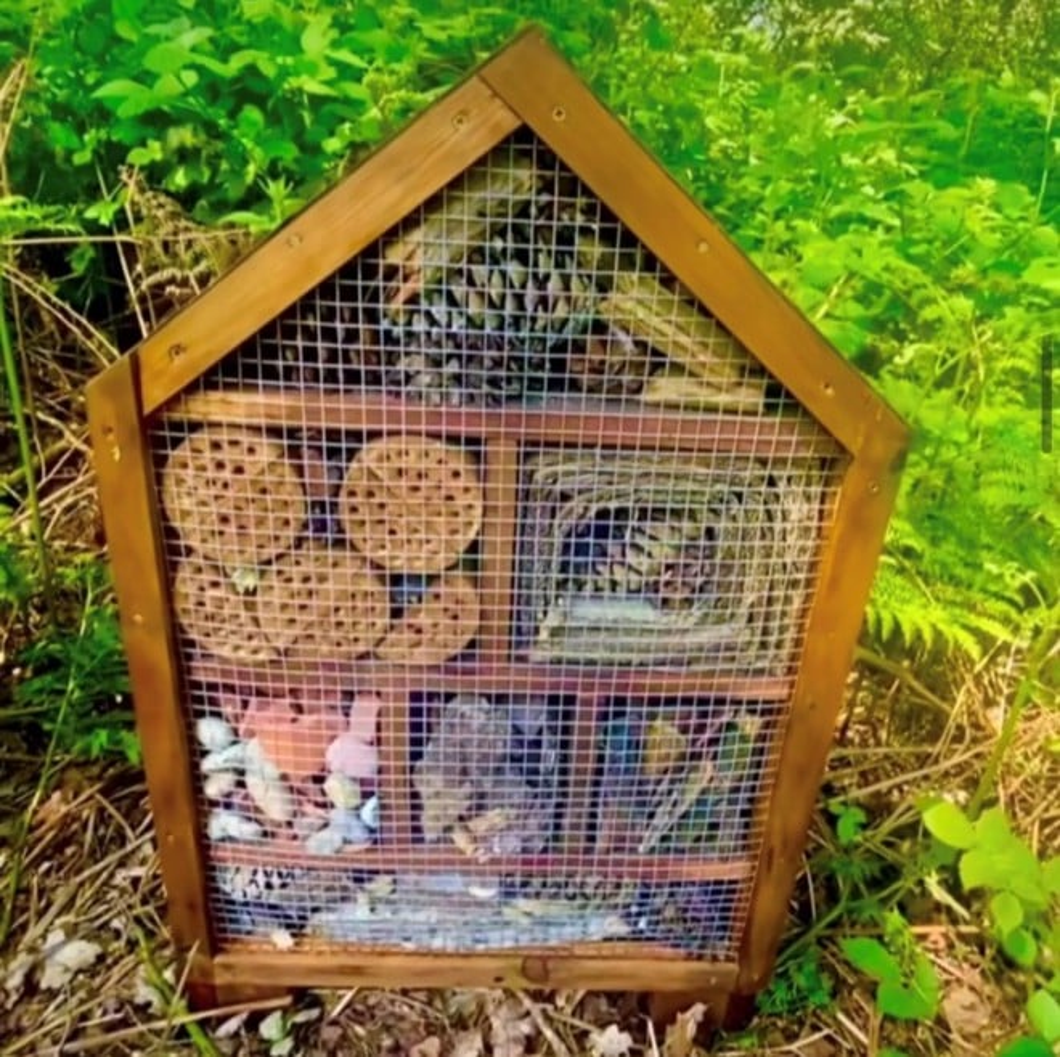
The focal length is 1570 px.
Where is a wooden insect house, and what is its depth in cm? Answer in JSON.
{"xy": [490, 569], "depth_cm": 124.6}
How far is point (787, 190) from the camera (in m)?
1.664
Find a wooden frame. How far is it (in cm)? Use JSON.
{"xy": [723, 296], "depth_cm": 112.4}
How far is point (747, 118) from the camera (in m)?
1.824
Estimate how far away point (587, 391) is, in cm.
118.0
